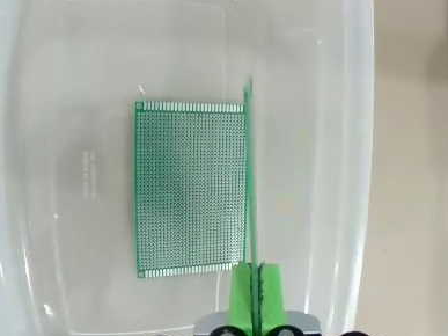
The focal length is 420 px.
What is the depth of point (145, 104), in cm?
26.2
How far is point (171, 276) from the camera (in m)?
0.284
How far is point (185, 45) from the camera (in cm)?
26.9
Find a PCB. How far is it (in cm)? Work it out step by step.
Position in the image: (191, 189)
Endpoints: (190, 102), (190, 274)
Apparent size = 274 - 102 = 172 px
Actual size ≈ 12.0 cm
Distance = focal length × actual size / apparent size = 420 × 12.0 / 172 = 29.3 cm
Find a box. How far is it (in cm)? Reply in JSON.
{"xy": [350, 63], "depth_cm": 21.2}
